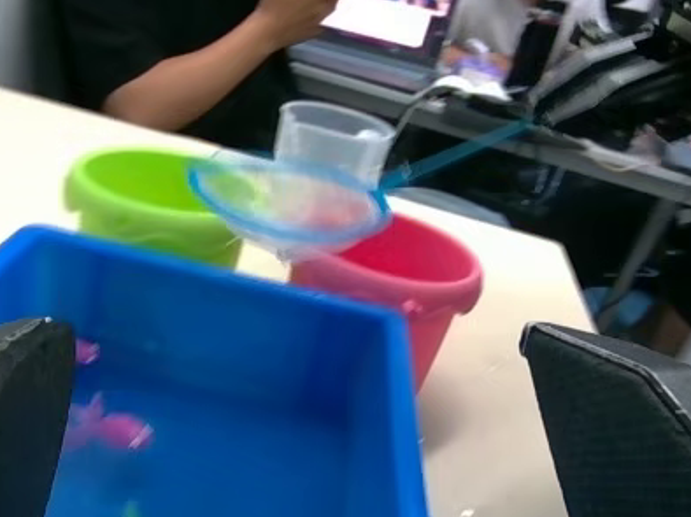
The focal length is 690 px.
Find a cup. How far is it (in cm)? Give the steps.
Position in the image: (330, 139)
Endpoints: (279, 123), (386, 155)
Size in the image = √((386 - 279)² + (155 - 123)²) = 112 px
Actual size ≈ 9.0 cm
Distance = focal length · actual size / size in the image = 690 · 9.0 / 112 = 55.4 cm
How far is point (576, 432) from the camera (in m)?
0.08
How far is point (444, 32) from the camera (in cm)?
134.6
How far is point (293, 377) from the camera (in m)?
0.36
